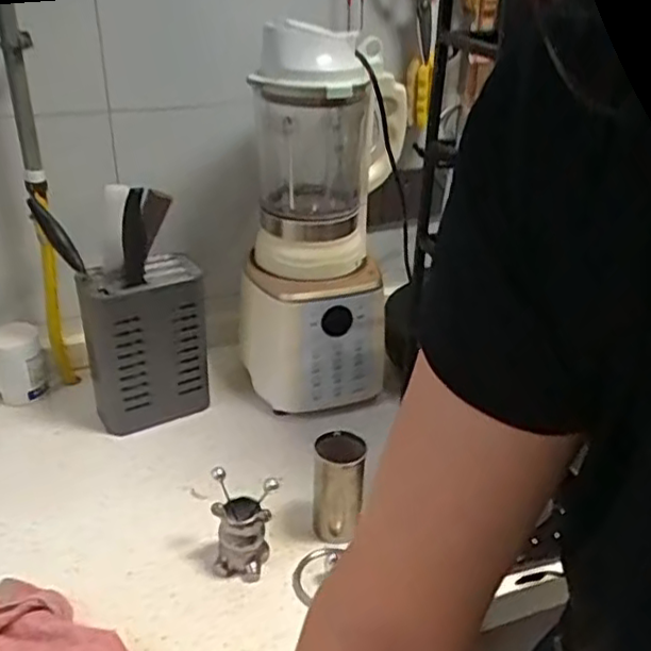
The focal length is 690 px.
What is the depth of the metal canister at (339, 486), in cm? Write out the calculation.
Opposite edges: (341, 429), (338, 543)
Actual size ≈ 12.4 cm
Size in the image = √((341 - 338)² + (543 - 429)²) = 114 px
Distance = focal length · actual size / size in the image = 690 · 12.4 / 114 = 75.1 cm
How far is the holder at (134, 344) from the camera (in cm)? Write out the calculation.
Opposite edges: (150, 256), (178, 418)
Actual size ≈ 21.9 cm
Size in the image = √((178 - 150)² + (418 - 256)²) = 164 px
Distance = focal length · actual size / size in the image = 690 · 21.9 / 164 = 92.1 cm
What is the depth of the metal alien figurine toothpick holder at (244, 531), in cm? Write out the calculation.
Opposite edges: (268, 478), (253, 582)
Actual size ≈ 10.9 cm
Size in the image = √((268 - 253)² + (582 - 478)²) = 105 px
Distance = focal length · actual size / size in the image = 690 · 10.9 / 105 = 71.6 cm
